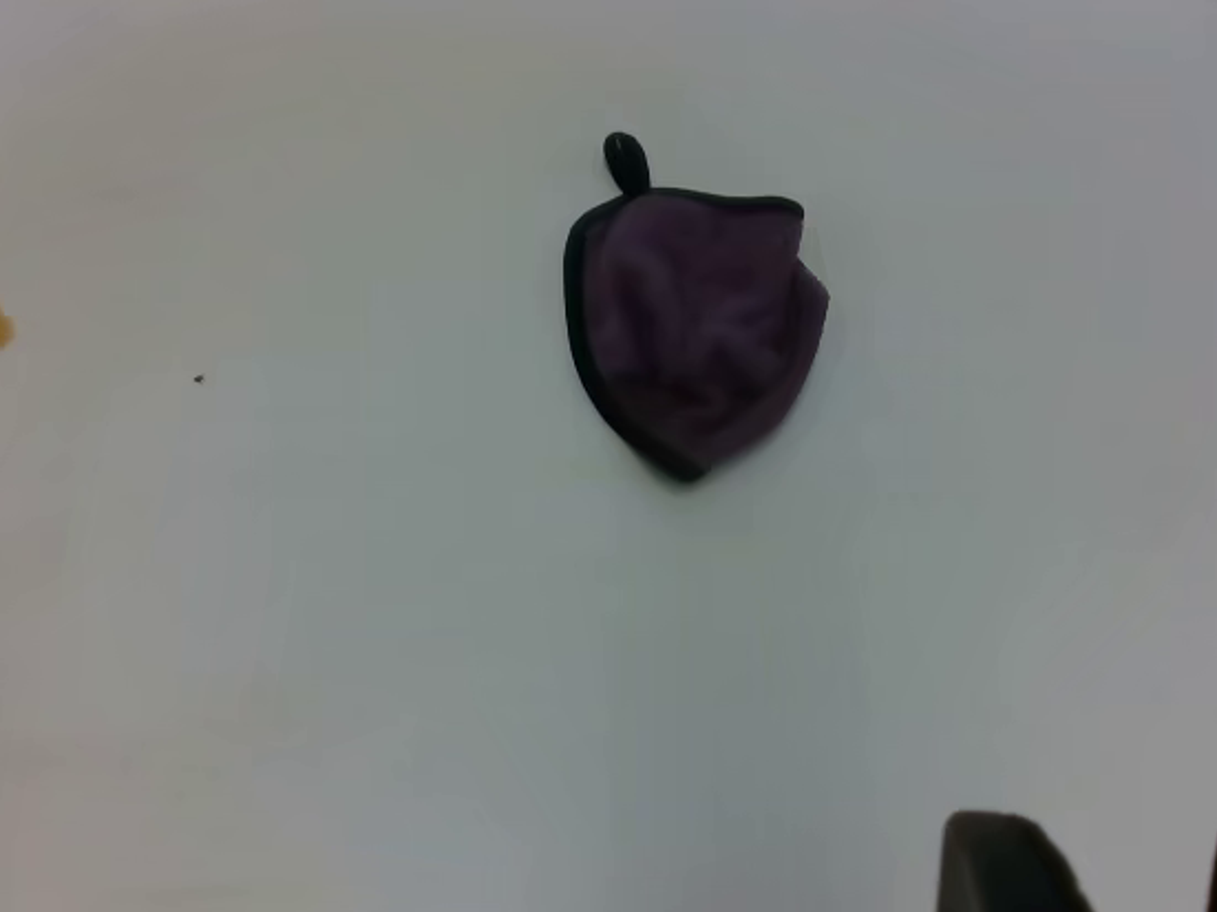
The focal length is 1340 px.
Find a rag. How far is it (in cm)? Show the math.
Position in the image: (699, 330)
Edges: (563, 273), (809, 370)
Span in pixels = sqrt((809 - 563)^2 + (370 - 273)^2) = 264 px
Actual span ≈ 12.3 cm
Distance = focal length * actual span / span in pixels = 1340 * 12.3 / 264 = 62.4 cm
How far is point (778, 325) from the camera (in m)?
0.59
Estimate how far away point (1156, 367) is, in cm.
61.2
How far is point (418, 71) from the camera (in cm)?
69.0
